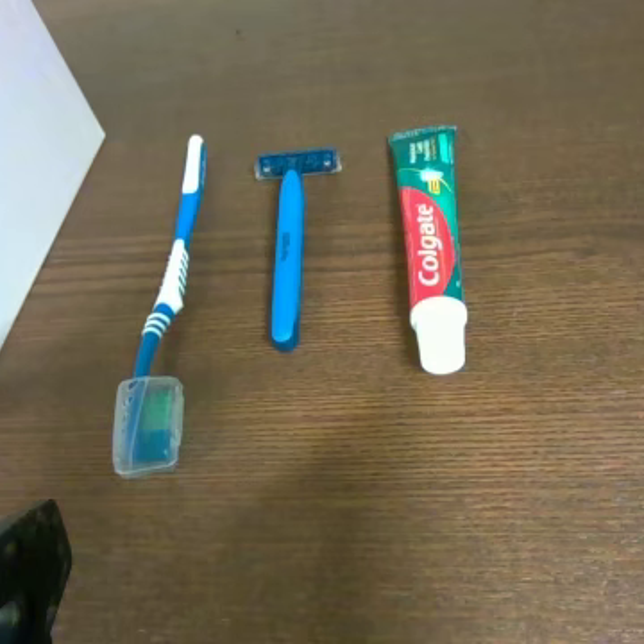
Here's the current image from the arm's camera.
[request] To pass between the blue razor at pixel (285, 167) and the toothbrush at pixel (169, 301) without going around either, which side of the blue razor at pixel (285, 167) should the fingers skim past, left or right?
[reply] Left.
[request] If a horizontal line sweeps up the photo from its bottom edge, which would it touch first, the toothbrush at pixel (169, 301) or the blue razor at pixel (285, 167)?
[reply] The toothbrush.
[request] If the blue razor at pixel (285, 167) and the toothpaste tube at pixel (419, 149) swapped places, which way would the blue razor at pixel (285, 167) have to move across the image, right or left?
[reply] Right.
[request] Splitting the picture with one vertical line so the toothpaste tube at pixel (419, 149) and the toothbrush at pixel (169, 301) land on different sides, which side gets the toothbrush at pixel (169, 301): left or right?
[reply] Left.
